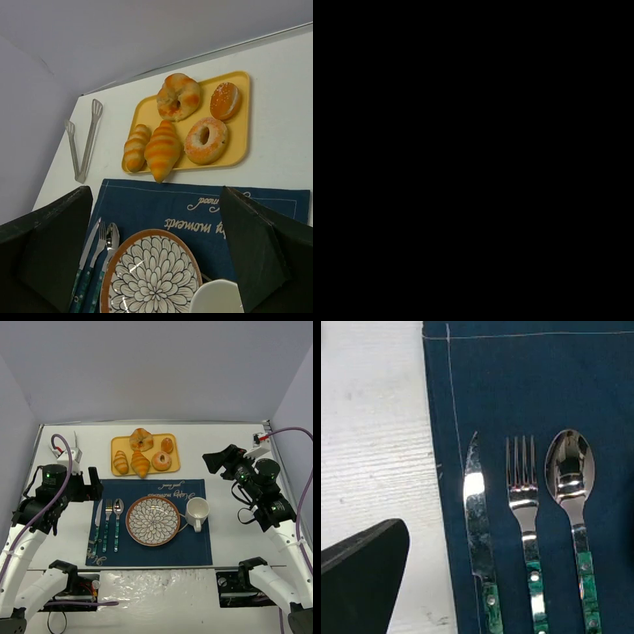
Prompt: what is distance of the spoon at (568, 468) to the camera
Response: Looking through the camera, the spoon at (568, 468) is about 13.8 in away.

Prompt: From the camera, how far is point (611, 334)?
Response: Measured from the camera, point (611, 334) is 14.9 in away.

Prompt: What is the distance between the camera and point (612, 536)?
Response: Along the camera's viewing axis, point (612, 536) is 14.3 in out.

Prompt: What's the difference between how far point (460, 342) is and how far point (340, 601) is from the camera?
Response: The offset in depth of point (460, 342) relative to point (340, 601) is 10.3 in.

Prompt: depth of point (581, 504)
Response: The distance from the camera to point (581, 504) is 14.1 in.

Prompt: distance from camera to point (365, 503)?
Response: The distance from the camera to point (365, 503) is 14.3 in.

